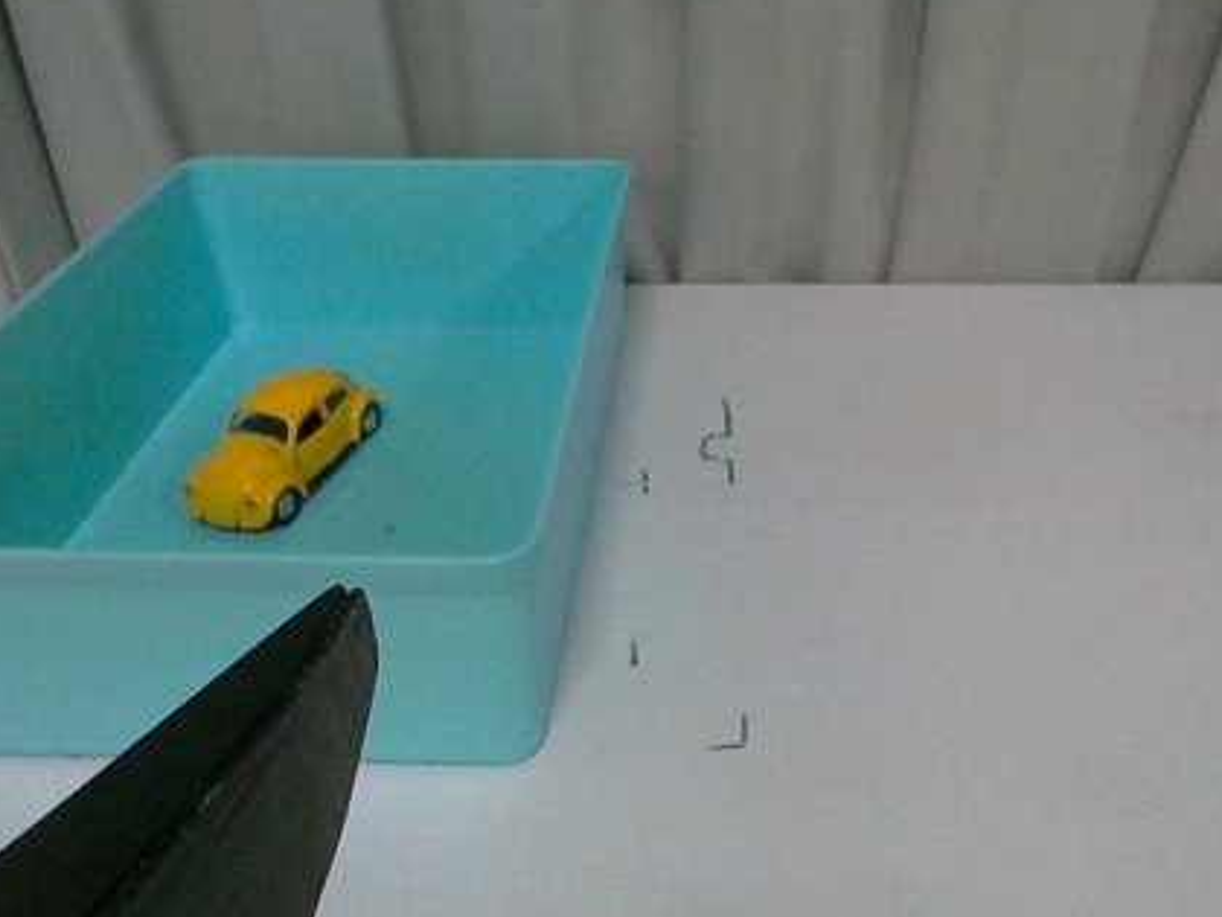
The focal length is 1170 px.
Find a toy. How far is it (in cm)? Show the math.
Location: (298, 420)
Edges: (210, 521), (345, 376)
Apparent size = √((345 - 210)² + (521 - 376)²) = 198 px
Actual size ≈ 8.5 cm
Depth = focal length × actual size / apparent size = 1170 × 8.5 / 198 = 50.2 cm
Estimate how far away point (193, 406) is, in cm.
56.7
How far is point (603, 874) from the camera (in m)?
0.361
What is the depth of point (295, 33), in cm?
55.1
